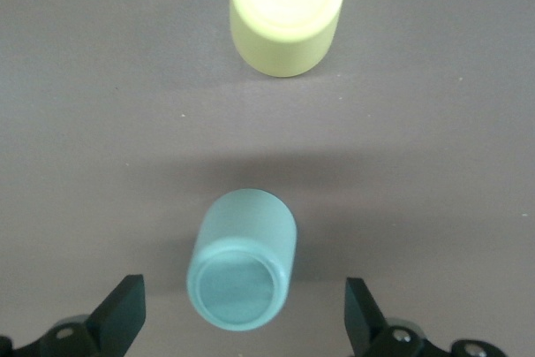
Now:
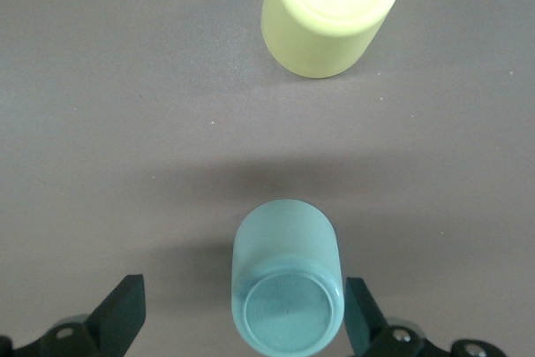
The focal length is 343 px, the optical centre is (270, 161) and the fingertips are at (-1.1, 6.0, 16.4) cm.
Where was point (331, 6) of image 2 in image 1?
[280, 16]
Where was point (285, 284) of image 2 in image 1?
[234, 264]
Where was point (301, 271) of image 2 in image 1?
[249, 253]
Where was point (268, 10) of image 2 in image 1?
[232, 15]
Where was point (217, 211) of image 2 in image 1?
[187, 199]
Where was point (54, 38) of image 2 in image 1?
[36, 31]
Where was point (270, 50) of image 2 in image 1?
[238, 50]
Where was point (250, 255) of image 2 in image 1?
[208, 239]
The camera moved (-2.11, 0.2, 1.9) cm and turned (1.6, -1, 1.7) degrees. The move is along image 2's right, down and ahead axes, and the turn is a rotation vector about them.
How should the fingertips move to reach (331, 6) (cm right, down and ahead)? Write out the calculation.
Match in image 1: (280, 16)
Lens distortion: small
Corrected for the turn = (280, 16) rotated by (-1.6, 1, -1.7) degrees = (282, 27)
Parallax in x = 282 - 331 = -49 px
Pixels from centre = 282 - 270 = 12 px
Depth = (focal length * move right - pixels from centre * move ahead) / parallax = (343 * (-2.11) - 12 * 1.9) / (-49) = (-723.73 - 22.8) / (-49) = -746.53 / (-49) = 15.2 cm
Right of the camera = (x - centre x) * depth / focal length = (331 - 270) * 15.2 / 343 = 2.7 cm
Down from the camera = (y - centre y) * depth / focal length = (6 - 161) * 15.2 / 343 = -6.9 cm
From the fingertips = (right, down, depth) - fingertips = (2.7, -6.9, 15.2) - (-1.1, 6.0, 16.4) = (3.8, -12.9, -1.2) cm
If I closed now, would that point be between the fingertips? no
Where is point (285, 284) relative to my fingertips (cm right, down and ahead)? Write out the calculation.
Match in image 1: (234, 264)
Lens distortion: small
Corrected for the turn = (234, 264) rotated by (-1.6, 1, -1.7) degrees = (243, 275)
Parallax in x = 243 - 285 = -42 px
Pixels from centre = 243 - 270 = -27 px
Depth = (focal length * move right - pixels from centre * move ahead) / parallax = (343 * (-2.11) - (-27) * 1.9) / (-42) = (-723.73 - (-51.3)) / (-42) = -672.43 / (-42) = 16.0 cm
Right of the camera = (x - centre x) * depth / focal length = (285 - 270) * 16.0 / 343 = 0.7 cm
Down from the camera = (y - centre y) * depth / focal length = (284 - 161) * 16.0 / 343 = 5.7 cm
From the fingertips = (right, down, depth) - fingertips = (0.7, 5.7, 16.0) - (-1.1, 6.0, 16.4) = (1.8, -0.3, -0.4) cm
If I closed now, would that point be between the fingertips? yes
